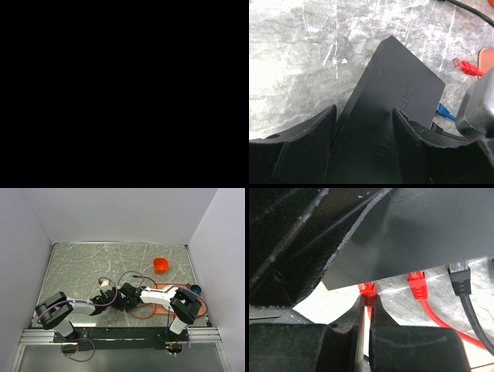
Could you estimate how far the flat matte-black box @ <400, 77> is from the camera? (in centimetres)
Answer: Roughly 16.2 centimetres.
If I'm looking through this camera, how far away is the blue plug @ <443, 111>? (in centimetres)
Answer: That's 21.7 centimetres.
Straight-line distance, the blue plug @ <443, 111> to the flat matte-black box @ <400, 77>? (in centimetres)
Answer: I'd say 10.3 centimetres.
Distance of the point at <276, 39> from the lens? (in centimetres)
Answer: That's 13.4 centimetres.
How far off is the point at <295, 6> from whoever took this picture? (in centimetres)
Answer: 14.2 centimetres.
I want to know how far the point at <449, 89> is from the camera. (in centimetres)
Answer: Its depth is about 23.9 centimetres.
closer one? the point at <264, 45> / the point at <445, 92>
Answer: That would be the point at <264, 45>.
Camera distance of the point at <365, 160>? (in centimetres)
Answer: It's 14.3 centimetres away.
